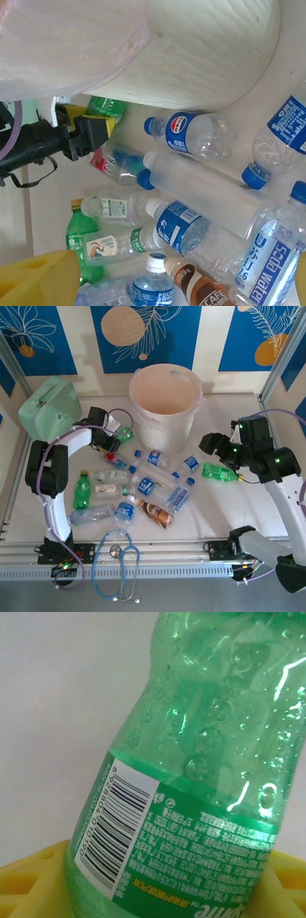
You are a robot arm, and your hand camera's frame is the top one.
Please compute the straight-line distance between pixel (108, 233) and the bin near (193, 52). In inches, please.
About 13.1 in.

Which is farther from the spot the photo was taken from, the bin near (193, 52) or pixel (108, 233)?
Pixel (108, 233).

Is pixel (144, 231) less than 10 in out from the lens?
No.

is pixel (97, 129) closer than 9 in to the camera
No.

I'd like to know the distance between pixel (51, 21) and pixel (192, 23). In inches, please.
About 4.5 in.

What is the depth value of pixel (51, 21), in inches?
About 7.0 in.

